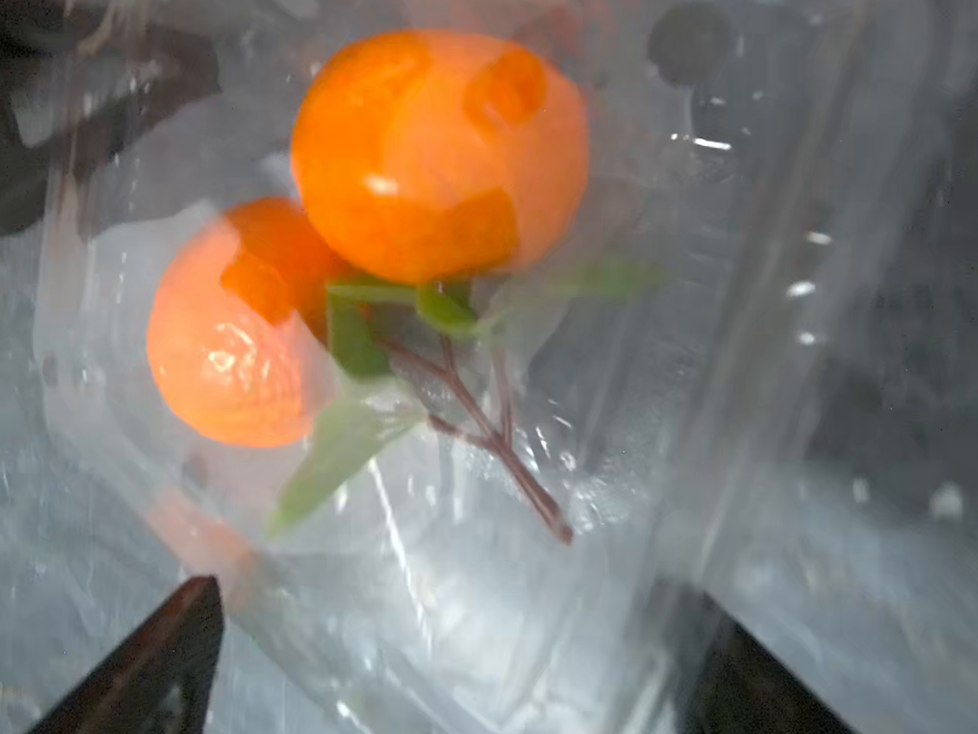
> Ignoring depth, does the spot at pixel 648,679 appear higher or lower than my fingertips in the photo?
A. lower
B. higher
A.
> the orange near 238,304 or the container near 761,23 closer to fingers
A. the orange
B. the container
A.
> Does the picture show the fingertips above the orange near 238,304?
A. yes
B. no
B.
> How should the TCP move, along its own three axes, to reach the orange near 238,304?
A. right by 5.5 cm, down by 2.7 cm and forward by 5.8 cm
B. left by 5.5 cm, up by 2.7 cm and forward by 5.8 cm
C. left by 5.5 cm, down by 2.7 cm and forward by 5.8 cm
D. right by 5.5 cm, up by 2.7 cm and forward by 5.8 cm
B.
